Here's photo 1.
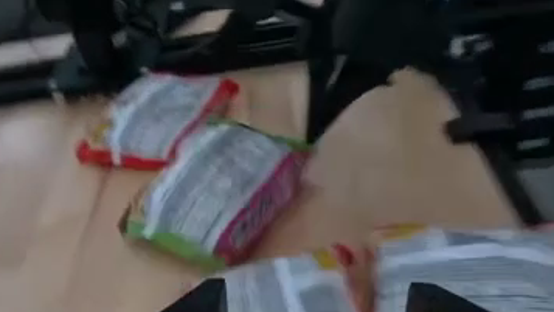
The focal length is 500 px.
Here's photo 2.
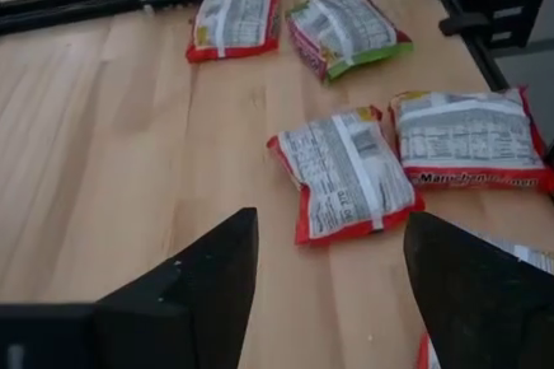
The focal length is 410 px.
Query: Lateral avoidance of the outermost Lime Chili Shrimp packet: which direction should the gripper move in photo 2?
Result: left
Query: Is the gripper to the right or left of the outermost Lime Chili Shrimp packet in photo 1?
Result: right
